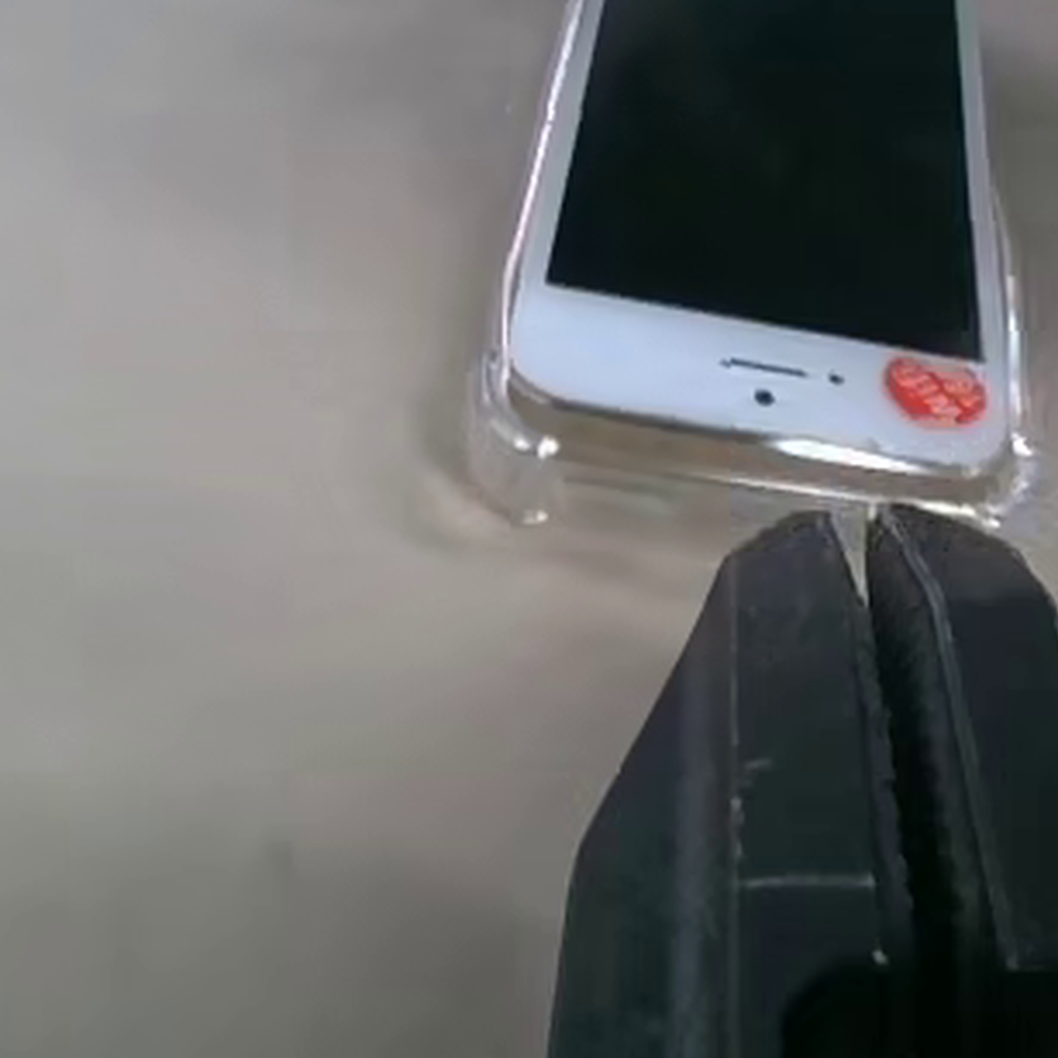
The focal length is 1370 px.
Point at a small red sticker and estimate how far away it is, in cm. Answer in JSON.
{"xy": [935, 391], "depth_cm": 13.9}
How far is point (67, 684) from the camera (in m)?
0.107
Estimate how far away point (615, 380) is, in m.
0.131
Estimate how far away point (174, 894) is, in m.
0.096
